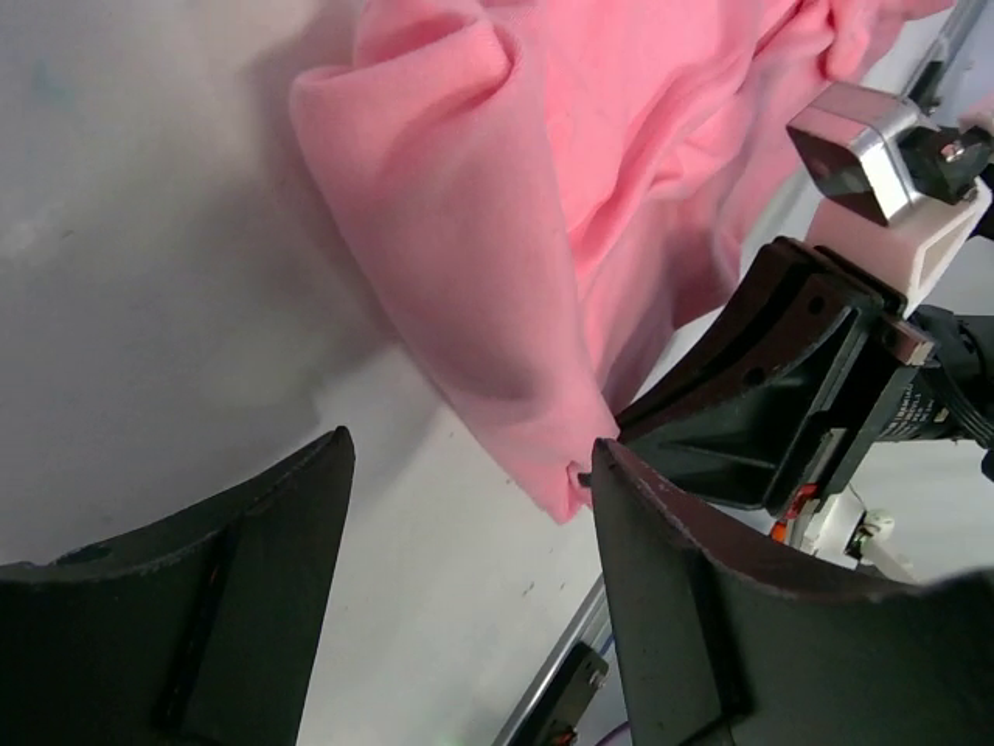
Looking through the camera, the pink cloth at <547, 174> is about 12 centimeters away.
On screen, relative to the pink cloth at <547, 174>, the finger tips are lower.
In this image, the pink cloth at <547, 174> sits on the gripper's right.
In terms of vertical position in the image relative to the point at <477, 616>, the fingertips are further up.
